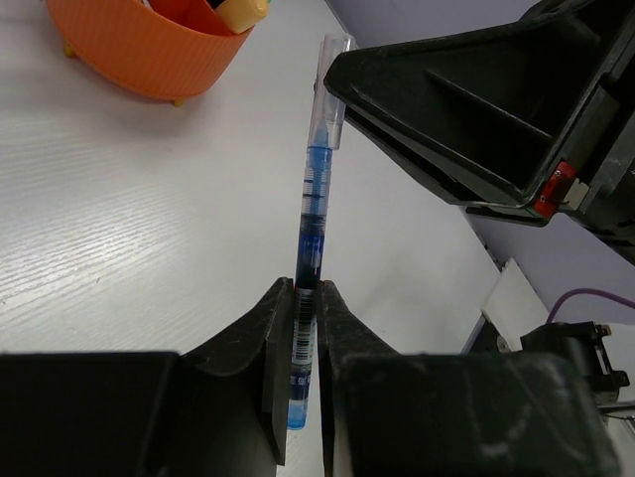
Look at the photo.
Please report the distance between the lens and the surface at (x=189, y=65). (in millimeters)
Somewhere near 303 millimeters.
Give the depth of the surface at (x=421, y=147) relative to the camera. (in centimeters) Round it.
Roughly 14 centimeters from the viewpoint.
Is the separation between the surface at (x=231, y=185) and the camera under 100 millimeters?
nope
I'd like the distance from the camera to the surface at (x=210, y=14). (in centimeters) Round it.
The depth is 30 centimeters.
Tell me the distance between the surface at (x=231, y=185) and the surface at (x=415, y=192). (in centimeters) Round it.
That's roughly 31 centimeters.
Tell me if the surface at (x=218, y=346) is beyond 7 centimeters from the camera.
yep
